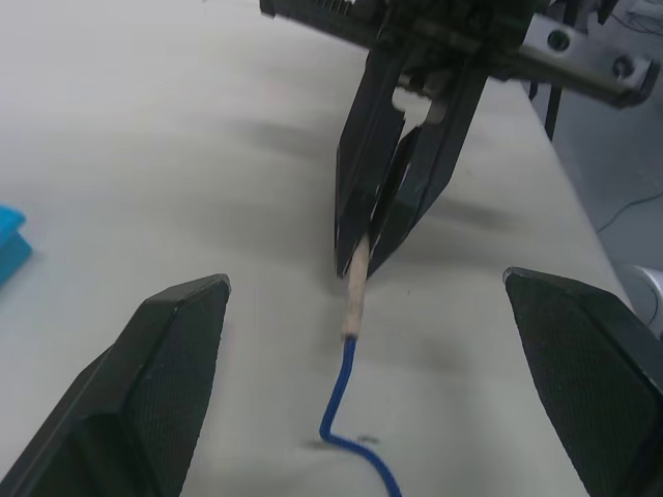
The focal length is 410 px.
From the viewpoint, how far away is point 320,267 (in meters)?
0.14

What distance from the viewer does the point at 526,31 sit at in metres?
0.11

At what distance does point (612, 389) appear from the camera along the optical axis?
0.207 feet

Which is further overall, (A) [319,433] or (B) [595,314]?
(A) [319,433]

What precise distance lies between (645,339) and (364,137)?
0.266 feet

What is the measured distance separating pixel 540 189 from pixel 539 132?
5.1cm

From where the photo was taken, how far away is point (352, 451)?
0.11 metres

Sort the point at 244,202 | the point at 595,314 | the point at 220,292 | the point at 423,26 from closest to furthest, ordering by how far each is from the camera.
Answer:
the point at 595,314 → the point at 220,292 → the point at 423,26 → the point at 244,202

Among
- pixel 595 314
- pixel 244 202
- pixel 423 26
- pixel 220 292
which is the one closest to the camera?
pixel 595 314

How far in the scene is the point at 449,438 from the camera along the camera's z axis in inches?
4.37

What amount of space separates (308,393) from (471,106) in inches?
3.82

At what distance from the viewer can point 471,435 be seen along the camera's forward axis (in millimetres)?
111

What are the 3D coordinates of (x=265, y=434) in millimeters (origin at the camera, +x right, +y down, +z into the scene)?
(-16, 50, 107)

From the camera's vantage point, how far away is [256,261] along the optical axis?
0.14m

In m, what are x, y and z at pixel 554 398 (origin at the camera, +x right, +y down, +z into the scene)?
(0.044, 0.030, 0.079)

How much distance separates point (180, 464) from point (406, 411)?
6.6 cm

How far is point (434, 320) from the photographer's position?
0.432 ft

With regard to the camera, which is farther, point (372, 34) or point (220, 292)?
point (372, 34)

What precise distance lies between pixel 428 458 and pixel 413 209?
0.07 m

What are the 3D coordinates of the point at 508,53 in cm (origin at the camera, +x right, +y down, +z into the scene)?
(5.0, -5.3, 11.4)

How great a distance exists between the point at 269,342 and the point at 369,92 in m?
0.08

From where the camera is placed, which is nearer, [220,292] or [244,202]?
[220,292]

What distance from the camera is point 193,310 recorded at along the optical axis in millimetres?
78
